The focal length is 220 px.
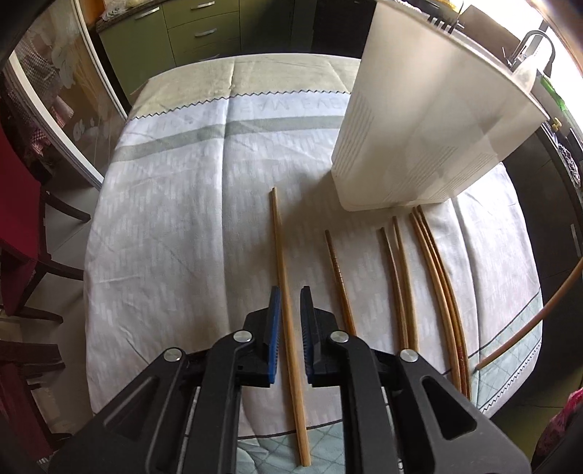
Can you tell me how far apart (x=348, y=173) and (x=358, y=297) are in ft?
0.31

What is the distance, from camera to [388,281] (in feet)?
0.56

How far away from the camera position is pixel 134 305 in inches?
5.86

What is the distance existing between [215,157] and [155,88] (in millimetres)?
204

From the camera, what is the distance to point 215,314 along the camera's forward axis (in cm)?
15.5

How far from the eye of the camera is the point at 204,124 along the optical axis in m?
0.21

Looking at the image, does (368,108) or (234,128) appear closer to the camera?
(368,108)

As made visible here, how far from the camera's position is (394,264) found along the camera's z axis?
6.82 inches

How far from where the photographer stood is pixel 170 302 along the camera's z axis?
0.15 metres

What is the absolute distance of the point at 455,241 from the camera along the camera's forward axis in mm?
189

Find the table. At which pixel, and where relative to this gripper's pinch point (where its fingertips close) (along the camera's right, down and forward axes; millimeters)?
[175, 226], offset (-97, -45, 43)

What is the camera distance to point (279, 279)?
0.546 feet

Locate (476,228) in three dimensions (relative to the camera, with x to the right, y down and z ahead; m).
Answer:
(0.220, -0.013, 0.196)

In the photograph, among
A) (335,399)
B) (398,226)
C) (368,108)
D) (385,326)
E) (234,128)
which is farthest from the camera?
(234,128)

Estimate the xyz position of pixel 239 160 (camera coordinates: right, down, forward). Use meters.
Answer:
(-0.047, -0.074, 0.199)

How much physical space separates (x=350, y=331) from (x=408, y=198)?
4.75 inches

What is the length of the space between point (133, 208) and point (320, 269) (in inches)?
7.14

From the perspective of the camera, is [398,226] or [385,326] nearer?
[385,326]
